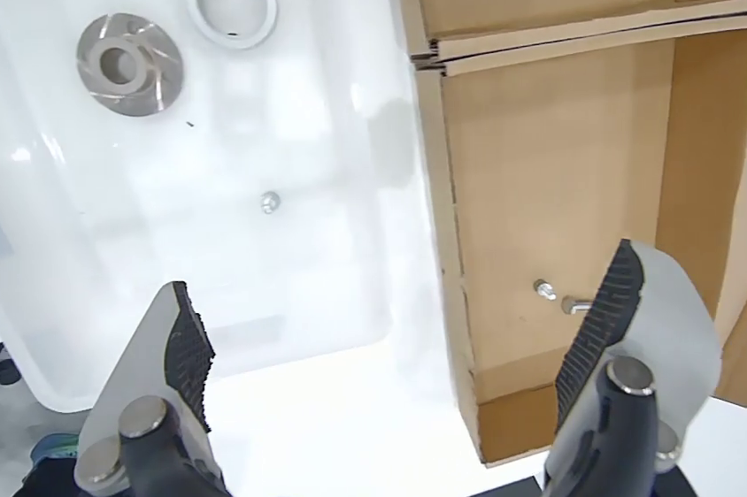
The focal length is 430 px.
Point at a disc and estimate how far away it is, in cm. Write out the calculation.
Pixel: (129, 64)
Opposite edges: (123, 13), (136, 117)
Apparent size = sqrt((136 - 123)^2 + (117 - 13)^2) = 105 px
True size: about 5.6 cm
Depth = focal length * true size / apparent size = 430 * 5.6 / 105 = 22.9 cm
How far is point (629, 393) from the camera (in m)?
0.078
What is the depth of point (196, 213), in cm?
29.1
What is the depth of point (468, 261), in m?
0.349
